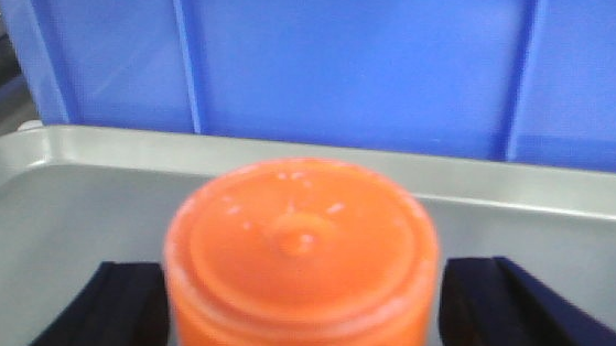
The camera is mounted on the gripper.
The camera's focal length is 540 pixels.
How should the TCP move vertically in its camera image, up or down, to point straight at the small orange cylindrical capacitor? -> up
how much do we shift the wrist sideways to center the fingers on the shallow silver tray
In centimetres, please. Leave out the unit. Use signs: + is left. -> 9.9
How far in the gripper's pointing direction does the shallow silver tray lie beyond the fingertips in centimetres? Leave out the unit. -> 12.6
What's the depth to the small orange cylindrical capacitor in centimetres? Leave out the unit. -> 8.7
